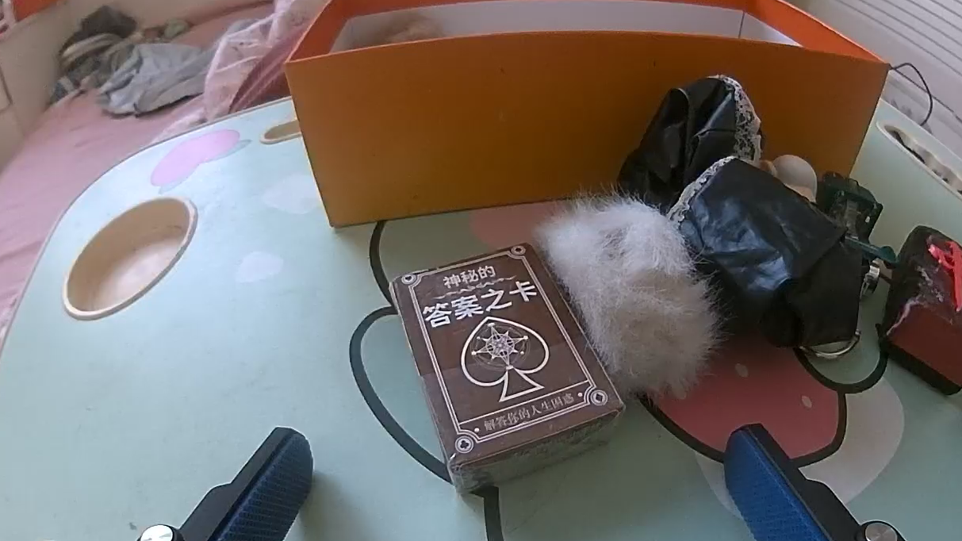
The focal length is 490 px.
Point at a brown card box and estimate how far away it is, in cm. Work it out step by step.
Pixel: (517, 387)
Edges: (424, 387), (583, 335)
Size in the image = √((583 − 424)² + (387 − 335)²) = 167 px
Actual size ≈ 3.7 cm
Depth = focal length × actual size / size in the image = 490 × 3.7 / 167 = 10.9 cm
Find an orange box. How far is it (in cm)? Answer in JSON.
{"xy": [548, 75], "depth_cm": 13.9}
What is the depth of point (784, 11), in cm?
21.2
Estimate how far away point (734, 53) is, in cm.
14.0
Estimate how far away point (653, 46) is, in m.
0.136
